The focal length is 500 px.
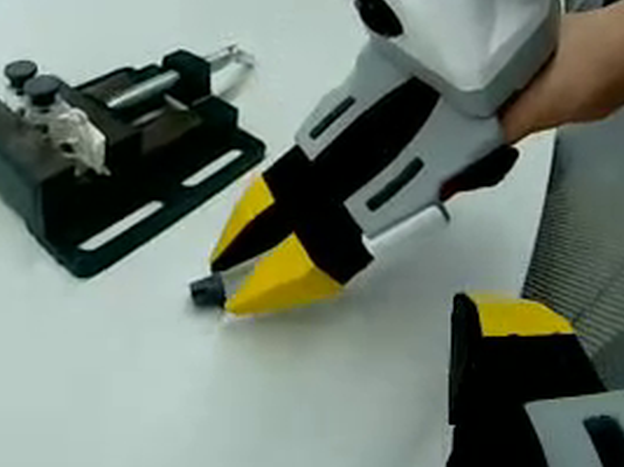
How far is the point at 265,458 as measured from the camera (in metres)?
0.184

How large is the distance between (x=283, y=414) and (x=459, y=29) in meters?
0.158

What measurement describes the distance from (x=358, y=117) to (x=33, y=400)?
0.178m

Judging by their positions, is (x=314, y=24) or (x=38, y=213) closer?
(x=38, y=213)

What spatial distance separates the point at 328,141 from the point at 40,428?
16.8 centimetres

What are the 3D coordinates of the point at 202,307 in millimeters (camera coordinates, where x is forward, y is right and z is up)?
(225, -49, -35)

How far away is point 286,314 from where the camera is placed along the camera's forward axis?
0.774 ft

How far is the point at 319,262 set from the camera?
195 millimetres

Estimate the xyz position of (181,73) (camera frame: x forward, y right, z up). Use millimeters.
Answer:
(291, -81, 100)

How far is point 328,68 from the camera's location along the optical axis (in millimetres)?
427

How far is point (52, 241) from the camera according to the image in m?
0.216

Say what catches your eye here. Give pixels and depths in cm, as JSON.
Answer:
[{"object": "vise", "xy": [108, 148], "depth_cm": 22.3}]

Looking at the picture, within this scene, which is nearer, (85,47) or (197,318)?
(197,318)

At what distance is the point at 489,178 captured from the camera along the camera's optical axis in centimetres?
18.4

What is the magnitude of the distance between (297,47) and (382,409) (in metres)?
0.347

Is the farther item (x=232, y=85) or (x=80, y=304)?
(x=232, y=85)

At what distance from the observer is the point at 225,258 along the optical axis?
8.88 inches

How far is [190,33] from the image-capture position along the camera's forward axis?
0.420 metres
